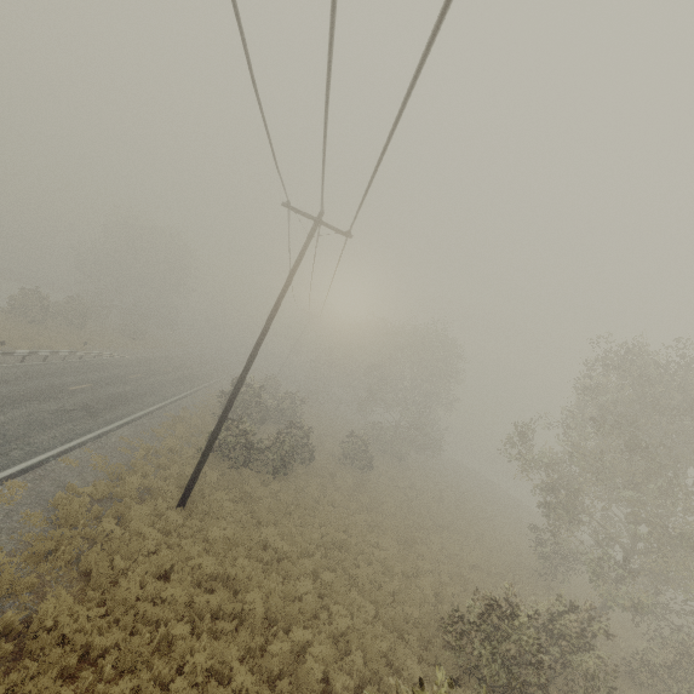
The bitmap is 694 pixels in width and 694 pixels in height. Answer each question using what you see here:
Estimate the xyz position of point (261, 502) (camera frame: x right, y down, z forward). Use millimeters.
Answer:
(-3841, 6949, 17735)

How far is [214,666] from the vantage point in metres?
8.72

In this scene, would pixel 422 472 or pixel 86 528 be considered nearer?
pixel 86 528

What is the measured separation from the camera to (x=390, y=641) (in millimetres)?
11719

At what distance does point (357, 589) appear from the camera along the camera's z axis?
45.0 feet

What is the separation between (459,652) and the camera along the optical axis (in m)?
12.3

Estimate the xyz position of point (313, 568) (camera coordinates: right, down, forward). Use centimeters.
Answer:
(-116, 770, 1380)

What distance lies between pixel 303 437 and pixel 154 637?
1552 cm

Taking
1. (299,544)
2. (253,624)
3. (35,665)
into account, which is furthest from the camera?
(299,544)

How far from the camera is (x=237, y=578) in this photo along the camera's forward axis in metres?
11.6

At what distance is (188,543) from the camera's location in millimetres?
12305

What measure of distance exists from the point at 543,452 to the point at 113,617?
64.1 feet

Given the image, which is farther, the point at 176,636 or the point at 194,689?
the point at 176,636

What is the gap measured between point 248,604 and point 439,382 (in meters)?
32.1

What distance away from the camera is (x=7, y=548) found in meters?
9.64

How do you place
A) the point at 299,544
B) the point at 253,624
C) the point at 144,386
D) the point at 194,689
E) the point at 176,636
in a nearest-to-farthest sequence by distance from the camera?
1. the point at 194,689
2. the point at 176,636
3. the point at 253,624
4. the point at 299,544
5. the point at 144,386

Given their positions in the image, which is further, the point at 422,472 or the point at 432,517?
the point at 422,472

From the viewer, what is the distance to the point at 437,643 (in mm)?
12504
